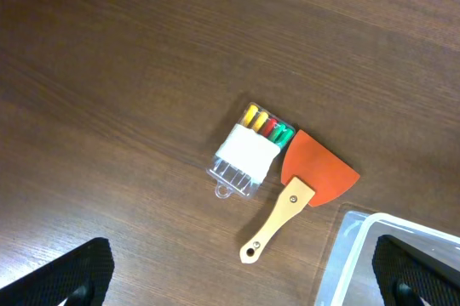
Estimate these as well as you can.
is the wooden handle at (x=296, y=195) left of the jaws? No
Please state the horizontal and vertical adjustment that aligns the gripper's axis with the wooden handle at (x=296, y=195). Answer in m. Right by 0.067 metres, down by 0.133 metres
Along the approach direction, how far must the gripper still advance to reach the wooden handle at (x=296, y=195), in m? 0.226 metres
